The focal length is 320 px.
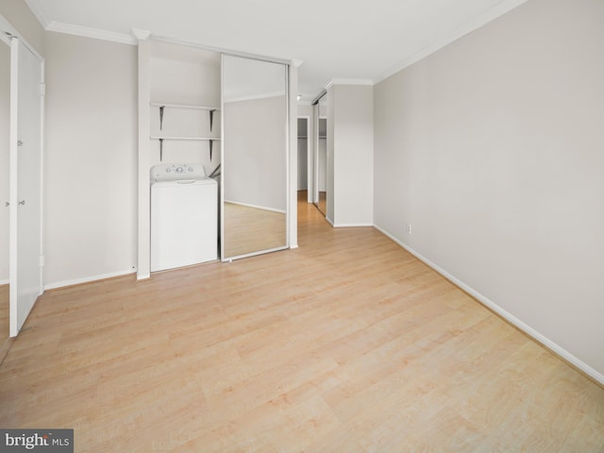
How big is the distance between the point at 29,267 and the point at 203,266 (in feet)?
5.28

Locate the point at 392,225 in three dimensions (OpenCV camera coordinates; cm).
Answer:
(140, -2, 505)

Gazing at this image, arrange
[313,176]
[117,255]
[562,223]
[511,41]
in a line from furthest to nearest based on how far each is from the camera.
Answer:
[313,176] > [117,255] > [511,41] > [562,223]

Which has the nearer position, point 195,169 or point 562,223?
point 562,223

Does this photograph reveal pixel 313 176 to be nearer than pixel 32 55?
No

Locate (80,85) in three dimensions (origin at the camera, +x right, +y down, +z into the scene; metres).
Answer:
(-2.16, -1.38, 3.17)

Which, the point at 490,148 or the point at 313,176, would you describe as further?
the point at 313,176

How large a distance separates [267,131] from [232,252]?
1.61 meters

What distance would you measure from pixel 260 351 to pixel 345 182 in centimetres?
400

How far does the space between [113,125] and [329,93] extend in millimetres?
3650

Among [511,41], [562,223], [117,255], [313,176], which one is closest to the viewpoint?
[562,223]

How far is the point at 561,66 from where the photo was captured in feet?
6.95

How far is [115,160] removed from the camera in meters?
3.41

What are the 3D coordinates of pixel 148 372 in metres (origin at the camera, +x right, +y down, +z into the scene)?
(-0.93, 0.88, 1.97)

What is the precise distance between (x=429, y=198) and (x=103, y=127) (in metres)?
3.67

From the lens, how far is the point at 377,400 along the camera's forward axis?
5.72 feet

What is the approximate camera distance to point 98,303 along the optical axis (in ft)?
9.54

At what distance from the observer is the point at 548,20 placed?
221 cm

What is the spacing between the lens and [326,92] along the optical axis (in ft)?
20.4

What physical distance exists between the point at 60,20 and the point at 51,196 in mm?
1620

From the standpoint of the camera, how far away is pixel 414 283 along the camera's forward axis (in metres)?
3.35

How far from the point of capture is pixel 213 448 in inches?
57.1

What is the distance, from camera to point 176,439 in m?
1.50
